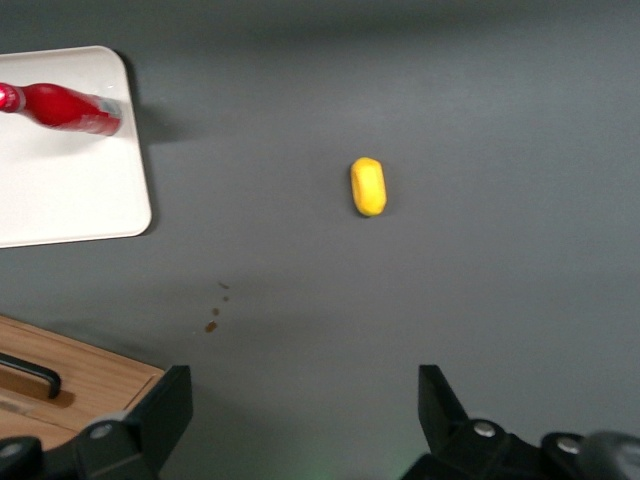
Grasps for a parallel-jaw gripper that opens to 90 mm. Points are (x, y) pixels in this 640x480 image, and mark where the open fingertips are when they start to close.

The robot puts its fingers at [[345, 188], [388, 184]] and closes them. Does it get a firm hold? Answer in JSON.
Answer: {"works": true}

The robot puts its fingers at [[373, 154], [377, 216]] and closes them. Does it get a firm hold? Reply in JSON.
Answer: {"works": true}

